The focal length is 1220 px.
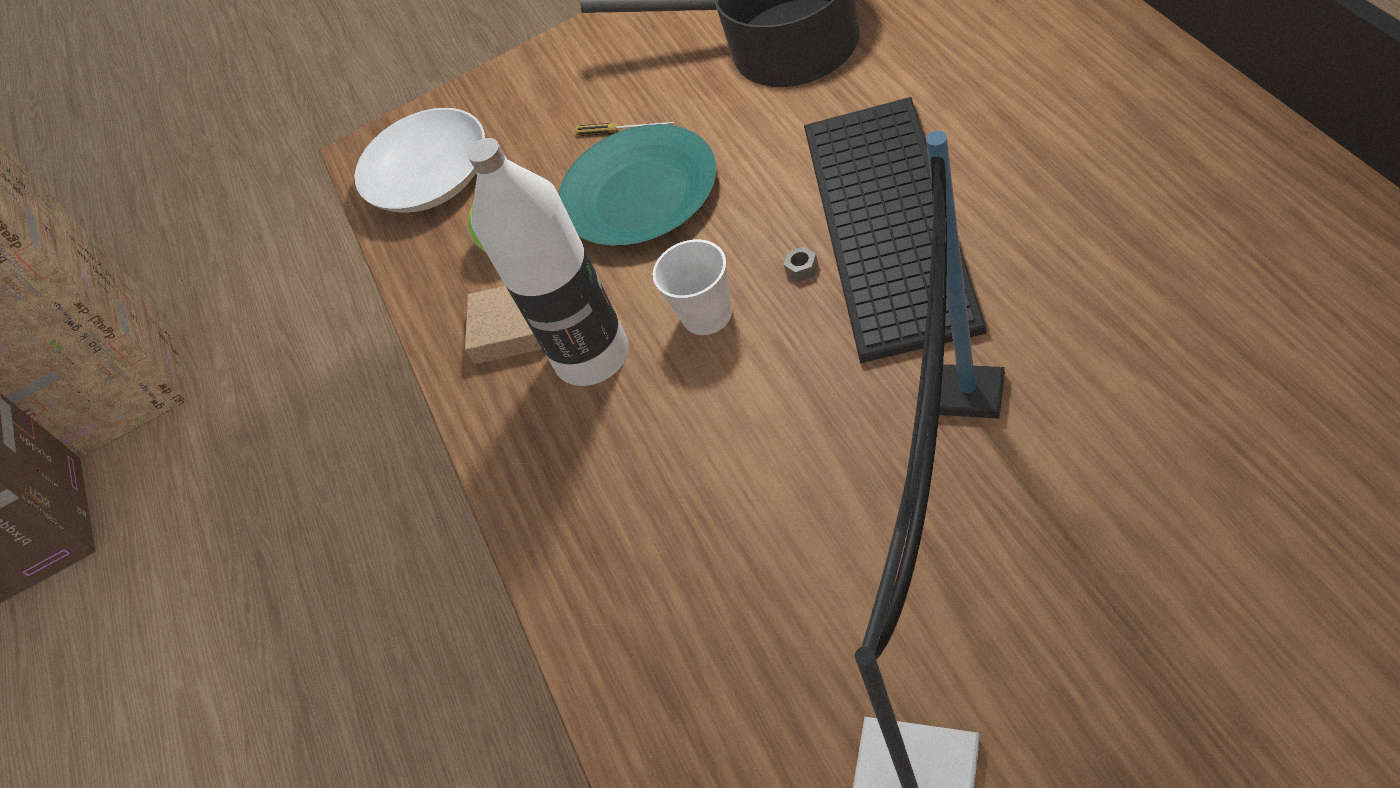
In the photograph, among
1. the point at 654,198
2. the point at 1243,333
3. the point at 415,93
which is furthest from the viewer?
the point at 415,93

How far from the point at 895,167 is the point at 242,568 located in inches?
54.32

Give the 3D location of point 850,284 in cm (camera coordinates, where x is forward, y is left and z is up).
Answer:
(129.7, -16.0, 11.6)

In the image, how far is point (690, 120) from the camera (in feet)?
5.022

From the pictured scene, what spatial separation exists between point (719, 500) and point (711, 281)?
10.40 inches

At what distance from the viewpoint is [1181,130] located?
132.5 centimetres

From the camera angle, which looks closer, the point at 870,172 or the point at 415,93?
the point at 870,172

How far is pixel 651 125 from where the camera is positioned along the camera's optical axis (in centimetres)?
150.6

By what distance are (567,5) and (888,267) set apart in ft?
5.899

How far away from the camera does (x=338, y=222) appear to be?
102.18 inches

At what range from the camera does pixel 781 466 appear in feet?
3.953

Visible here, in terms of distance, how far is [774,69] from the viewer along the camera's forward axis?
4.931ft

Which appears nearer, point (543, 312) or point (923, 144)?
point (543, 312)

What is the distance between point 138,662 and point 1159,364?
1.721 m

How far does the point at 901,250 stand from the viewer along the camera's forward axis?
130.4 centimetres

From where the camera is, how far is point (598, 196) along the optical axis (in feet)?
4.878

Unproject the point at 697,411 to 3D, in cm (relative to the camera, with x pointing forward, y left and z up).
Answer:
(126.9, 0.3, -1.8)
